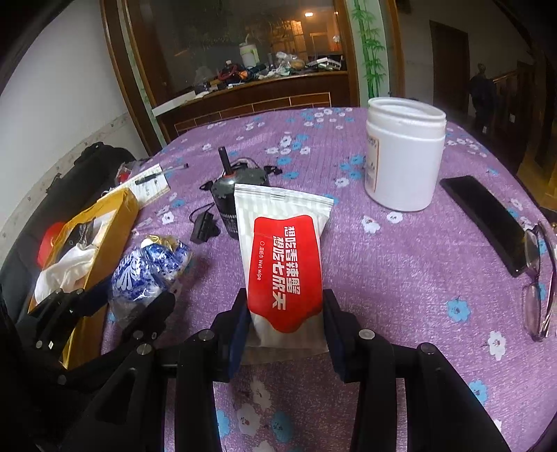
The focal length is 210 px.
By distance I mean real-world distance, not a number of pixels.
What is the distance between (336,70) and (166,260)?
112.1 centimetres

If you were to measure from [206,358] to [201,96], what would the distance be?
1.332 m

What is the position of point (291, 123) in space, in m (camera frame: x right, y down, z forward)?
(0.018, -0.264, 0.440)

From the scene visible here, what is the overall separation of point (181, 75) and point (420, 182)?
1.568 metres

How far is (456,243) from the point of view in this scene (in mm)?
159

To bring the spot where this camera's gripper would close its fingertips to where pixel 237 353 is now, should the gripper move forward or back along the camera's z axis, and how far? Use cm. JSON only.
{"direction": "back", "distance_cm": 5.2}

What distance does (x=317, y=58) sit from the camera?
805mm

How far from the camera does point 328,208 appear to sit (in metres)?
0.158

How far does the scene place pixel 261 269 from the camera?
114 mm

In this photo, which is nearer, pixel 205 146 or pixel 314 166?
pixel 314 166

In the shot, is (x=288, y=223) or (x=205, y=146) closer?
(x=288, y=223)

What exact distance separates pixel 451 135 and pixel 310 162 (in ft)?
1.167

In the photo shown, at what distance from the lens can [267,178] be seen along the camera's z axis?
0.635 feet

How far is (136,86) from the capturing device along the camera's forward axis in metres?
0.988

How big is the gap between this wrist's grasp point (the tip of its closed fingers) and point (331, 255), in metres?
0.070

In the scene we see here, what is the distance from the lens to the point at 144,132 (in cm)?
122.8

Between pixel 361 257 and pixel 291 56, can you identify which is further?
pixel 291 56

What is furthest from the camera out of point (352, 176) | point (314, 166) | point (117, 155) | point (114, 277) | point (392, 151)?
point (117, 155)

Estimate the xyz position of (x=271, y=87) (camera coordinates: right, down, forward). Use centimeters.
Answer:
(-6.6, -75.6, 87.0)

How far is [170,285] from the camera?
0.471ft

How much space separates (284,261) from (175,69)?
5.275ft

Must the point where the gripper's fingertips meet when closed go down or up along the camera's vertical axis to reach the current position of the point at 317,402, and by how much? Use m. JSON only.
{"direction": "down", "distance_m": 0.065}

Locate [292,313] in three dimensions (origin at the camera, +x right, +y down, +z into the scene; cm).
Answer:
(0.4, 3.7, 10.2)

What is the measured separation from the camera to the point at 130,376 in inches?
1.95

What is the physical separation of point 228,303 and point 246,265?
2.61 inches

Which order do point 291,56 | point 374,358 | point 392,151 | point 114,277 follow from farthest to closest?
point 291,56, point 392,151, point 114,277, point 374,358

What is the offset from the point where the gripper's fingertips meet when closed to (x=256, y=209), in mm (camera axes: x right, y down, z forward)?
(-20, -56, 16)
